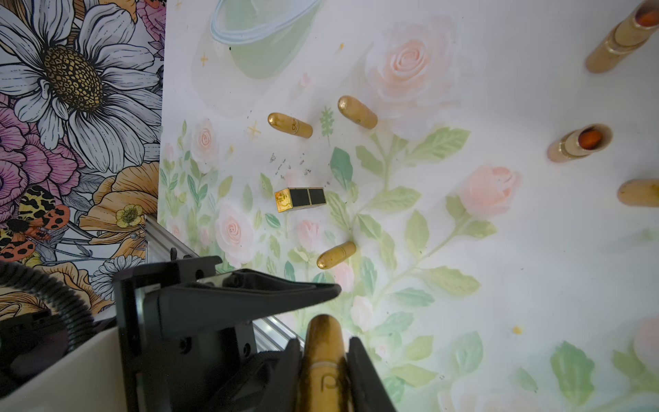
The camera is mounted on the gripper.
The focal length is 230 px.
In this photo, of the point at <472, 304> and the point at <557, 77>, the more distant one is the point at <472, 304>.
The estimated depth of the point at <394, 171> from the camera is 27.1 cm.
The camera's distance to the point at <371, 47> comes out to 27.1 cm.
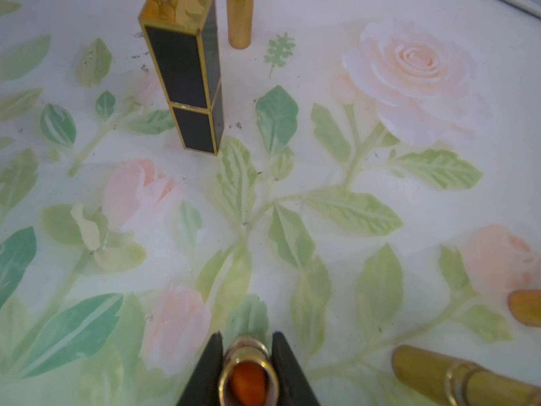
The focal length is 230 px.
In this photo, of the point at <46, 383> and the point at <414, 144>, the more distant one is the point at <414, 144>.
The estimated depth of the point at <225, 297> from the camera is 11.9 cm.
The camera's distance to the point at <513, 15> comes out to 23.5 cm.
